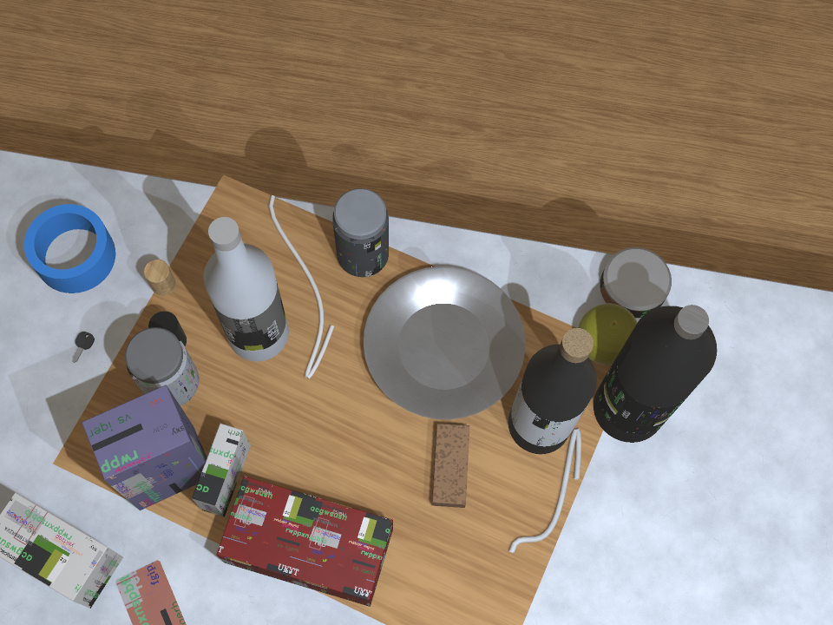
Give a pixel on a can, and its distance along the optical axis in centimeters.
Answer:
(636, 280), 137.9 centimeters

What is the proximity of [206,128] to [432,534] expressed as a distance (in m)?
1.146

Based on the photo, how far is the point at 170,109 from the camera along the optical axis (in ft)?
7.153

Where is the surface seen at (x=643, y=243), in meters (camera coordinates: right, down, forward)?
(0.428, -0.130, 2.099)

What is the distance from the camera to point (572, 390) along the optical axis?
1136 mm

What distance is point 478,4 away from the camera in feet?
7.480

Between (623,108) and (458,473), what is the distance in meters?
1.132

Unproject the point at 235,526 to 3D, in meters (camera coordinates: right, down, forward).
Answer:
(-0.201, 0.237, 1.235)

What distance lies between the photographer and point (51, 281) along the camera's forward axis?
4.483 feet

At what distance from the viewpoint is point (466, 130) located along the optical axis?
217.7 centimetres

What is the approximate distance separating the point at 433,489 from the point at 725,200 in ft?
3.600

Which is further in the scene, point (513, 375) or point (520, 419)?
point (513, 375)

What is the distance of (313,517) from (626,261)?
498 millimetres

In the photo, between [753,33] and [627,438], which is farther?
[753,33]

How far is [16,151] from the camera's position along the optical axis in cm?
214.2

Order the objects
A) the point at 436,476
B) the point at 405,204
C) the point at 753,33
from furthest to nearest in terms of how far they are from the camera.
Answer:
the point at 753,33
the point at 405,204
the point at 436,476

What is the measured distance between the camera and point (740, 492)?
4.344 ft

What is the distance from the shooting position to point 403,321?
4.546ft
